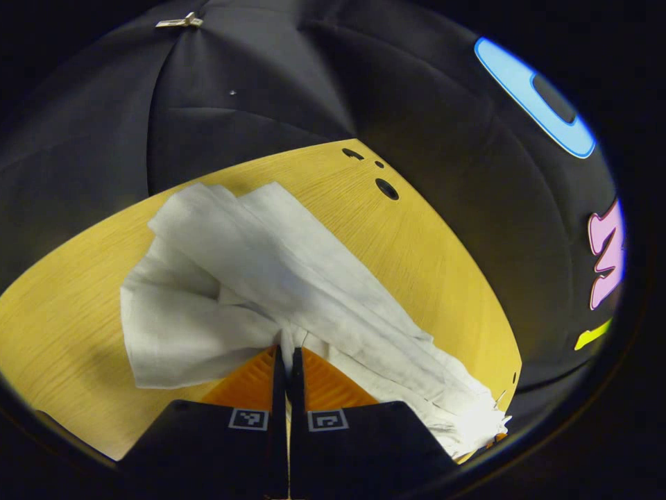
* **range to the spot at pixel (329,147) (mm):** 376
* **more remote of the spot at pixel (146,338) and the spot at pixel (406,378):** spot at pixel (406,378)
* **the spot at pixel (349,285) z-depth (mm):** 196
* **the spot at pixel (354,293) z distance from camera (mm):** 193
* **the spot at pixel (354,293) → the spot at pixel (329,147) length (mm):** 319
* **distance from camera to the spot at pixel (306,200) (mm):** 238
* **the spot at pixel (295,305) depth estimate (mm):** 146
